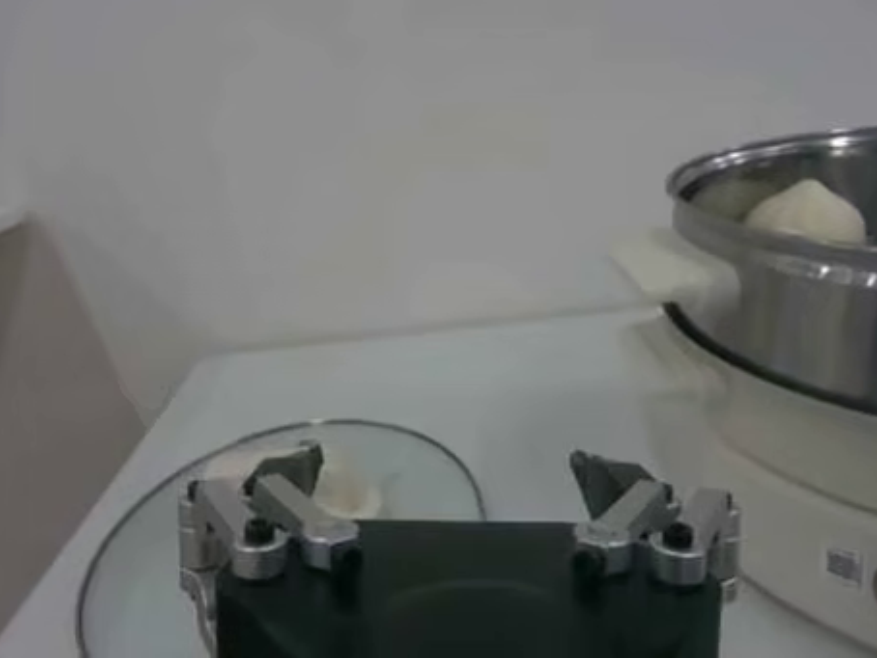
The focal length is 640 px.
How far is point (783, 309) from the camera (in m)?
0.29
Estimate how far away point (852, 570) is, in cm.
30.8
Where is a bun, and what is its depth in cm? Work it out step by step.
Pixel: (804, 213)
Edge pixels: (764, 200), (862, 220)
Apparent span = √((862 − 764)² + (220 − 200)²) = 100 px
True span ≈ 6.4 cm
Distance = focal length × true span / apparent span = 640 × 6.4 / 100 = 41.0 cm
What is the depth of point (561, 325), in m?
0.72
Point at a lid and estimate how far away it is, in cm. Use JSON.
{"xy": [424, 479], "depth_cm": 51.1}
